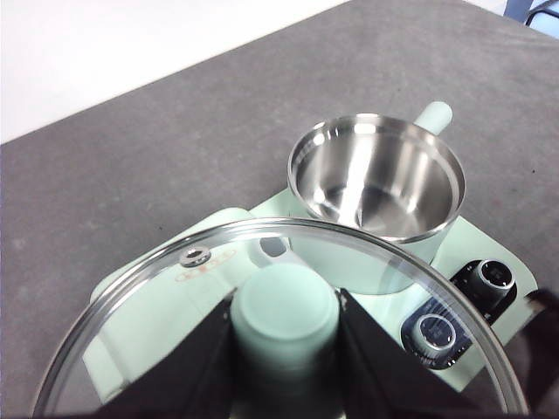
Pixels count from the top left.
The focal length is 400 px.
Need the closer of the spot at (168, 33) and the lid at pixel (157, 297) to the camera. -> the lid at pixel (157, 297)
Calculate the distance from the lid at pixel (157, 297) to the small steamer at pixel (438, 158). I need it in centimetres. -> approximately 30.7 cm
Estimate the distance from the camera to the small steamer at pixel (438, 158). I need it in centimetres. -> approximately 38.0 cm
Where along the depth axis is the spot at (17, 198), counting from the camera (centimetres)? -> approximately 51.5 cm
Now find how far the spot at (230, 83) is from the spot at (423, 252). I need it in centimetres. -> approximately 47.9 cm
